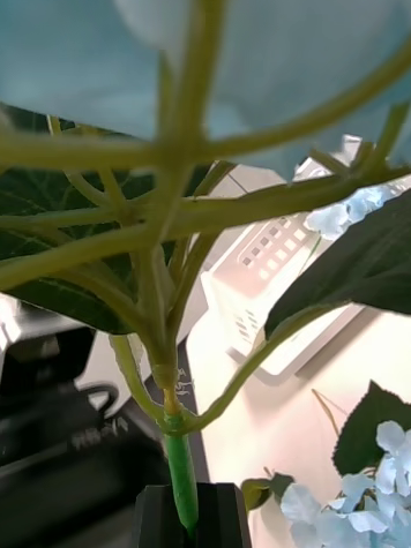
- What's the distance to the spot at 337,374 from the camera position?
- It's about 630 millimetres away.
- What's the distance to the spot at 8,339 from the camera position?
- It's about 173 millimetres away.
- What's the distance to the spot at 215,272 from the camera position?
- It's about 869 millimetres away.
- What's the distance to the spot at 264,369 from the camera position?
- It's about 668 millimetres away.
